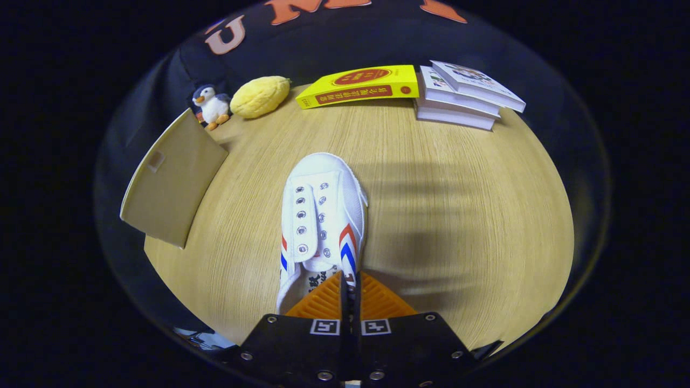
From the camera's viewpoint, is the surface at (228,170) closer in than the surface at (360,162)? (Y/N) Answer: N
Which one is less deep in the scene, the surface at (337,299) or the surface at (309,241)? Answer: The surface at (337,299)
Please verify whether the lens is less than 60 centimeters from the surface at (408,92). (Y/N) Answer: Y
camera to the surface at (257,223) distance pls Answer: 22.0 centimeters
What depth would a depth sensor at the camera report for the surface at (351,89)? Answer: 28.5 centimeters
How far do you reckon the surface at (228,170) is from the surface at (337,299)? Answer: 34.9 centimeters
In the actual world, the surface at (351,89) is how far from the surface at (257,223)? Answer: 32.4 centimeters
